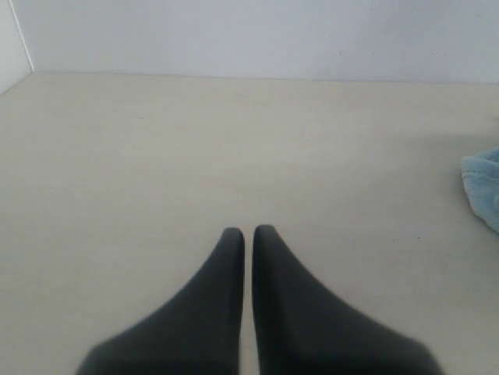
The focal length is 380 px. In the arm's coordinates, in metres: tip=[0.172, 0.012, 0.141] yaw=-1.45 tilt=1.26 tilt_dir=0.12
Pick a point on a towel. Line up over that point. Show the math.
Towel: pixel (483, 187)
Going straight down, the gripper lands: below the picture
Gap right in the picture ≈ 0.240 m
Gap up in the picture ≈ 0.223 m
Picture right, in the arm's axes = (cos(yaw), sin(yaw)) = (cos(-1.45), sin(-1.45)) = (0.121, -0.993)
Picture up, in the arm's axes = (-sin(yaw), cos(yaw)) = (0.993, 0.121)
Move = gap right × picture right + gap up × picture up = 0.240 × (0.121, -0.993) + 0.223 × (0.993, 0.121) = (0.250, -0.211) m
New position = tip + move = (0.172, 0.012) + (0.250, -0.211) = (0.422, -0.199) m
Distance to move = √(0.250² + (-0.211)²) = 0.327 m
Lined up to begin with (within 0.02 m)? 0.327 ≥ 0.02, so no
